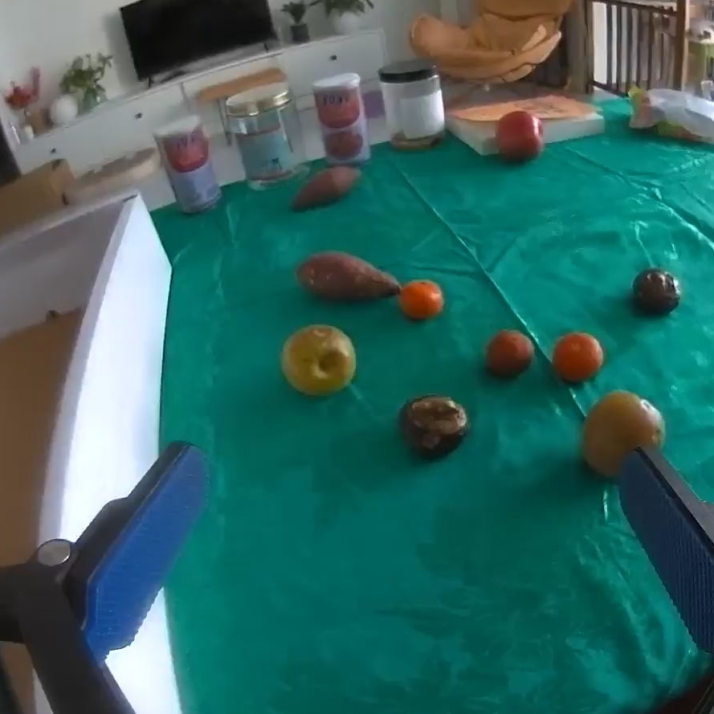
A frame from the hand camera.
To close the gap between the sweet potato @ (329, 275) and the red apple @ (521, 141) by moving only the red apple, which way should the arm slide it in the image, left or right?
left

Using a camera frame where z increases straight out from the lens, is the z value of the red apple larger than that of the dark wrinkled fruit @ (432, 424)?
yes

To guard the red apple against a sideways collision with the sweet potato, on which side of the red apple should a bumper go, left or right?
left

